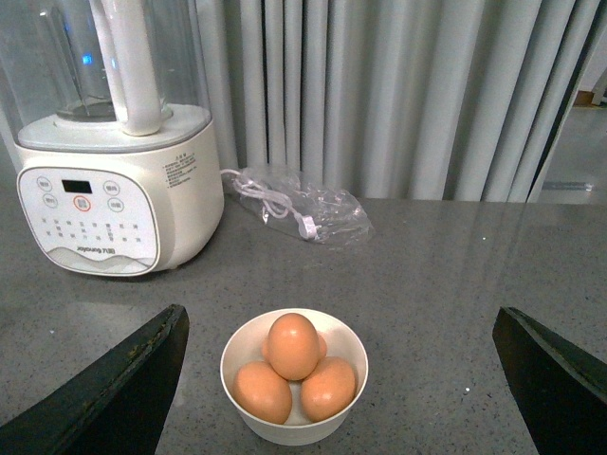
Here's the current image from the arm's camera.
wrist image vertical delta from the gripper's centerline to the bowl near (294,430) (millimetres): down by 177
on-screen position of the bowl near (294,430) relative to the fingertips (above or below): below
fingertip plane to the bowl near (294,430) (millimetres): 79
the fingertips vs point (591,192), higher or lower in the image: lower
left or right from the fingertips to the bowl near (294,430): left
